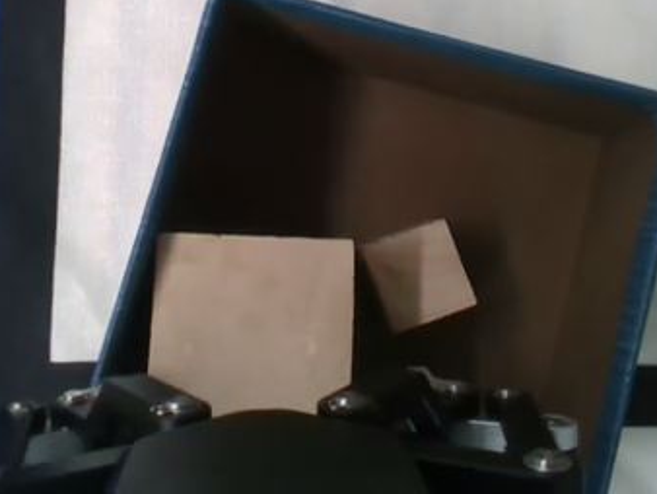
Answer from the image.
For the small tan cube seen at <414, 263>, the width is 30 millimeters.
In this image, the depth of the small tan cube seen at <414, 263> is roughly 293 millimeters.
